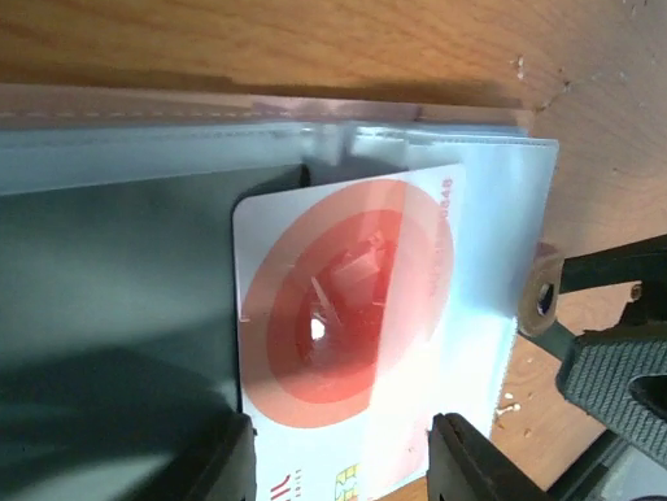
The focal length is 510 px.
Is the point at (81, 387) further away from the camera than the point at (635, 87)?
No.
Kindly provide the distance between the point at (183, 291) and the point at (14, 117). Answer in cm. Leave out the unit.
3.4
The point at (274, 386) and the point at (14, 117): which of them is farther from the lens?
point at (274, 386)
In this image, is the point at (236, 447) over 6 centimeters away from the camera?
Yes.
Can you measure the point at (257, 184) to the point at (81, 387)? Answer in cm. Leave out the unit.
4.1
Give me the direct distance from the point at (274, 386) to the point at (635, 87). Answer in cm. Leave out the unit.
20.8
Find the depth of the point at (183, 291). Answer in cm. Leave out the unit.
8.1
